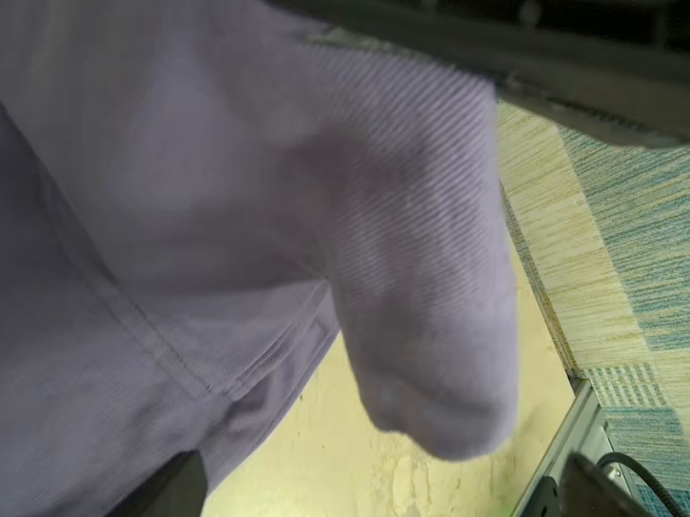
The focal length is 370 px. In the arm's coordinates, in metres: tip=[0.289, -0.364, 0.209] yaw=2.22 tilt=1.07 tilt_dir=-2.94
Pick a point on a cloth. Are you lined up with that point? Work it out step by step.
Cloth: at (95, 355)
Spot straight below the gripper: (190, 465)
Offset right in the image ≈ -0.062 m
Offset up in the image ≈ 0.054 m
Image right, in the arm's axes = (cos(yaw), sin(yaw)) = (cos(2.22), sin(2.22)) = (-0.605, 0.797)
Image up, in the arm's axes = (-sin(yaw), cos(yaw)) = (-0.797, -0.605)
Move = offset right × image right + offset up × image up = -0.062 × (-0.605, 0.797) + 0.054 × (-0.797, -0.605) = (-0.006, -0.082) m
Target = tip + move = (0.289, -0.364) + (-0.006, -0.082) = (0.283, -0.446) m
Distance to move = √((-0.006)² + (-0.082)²) = 0.082 m
Lined up (within 0.02 m)? 0.082 ≥ 0.02, so no
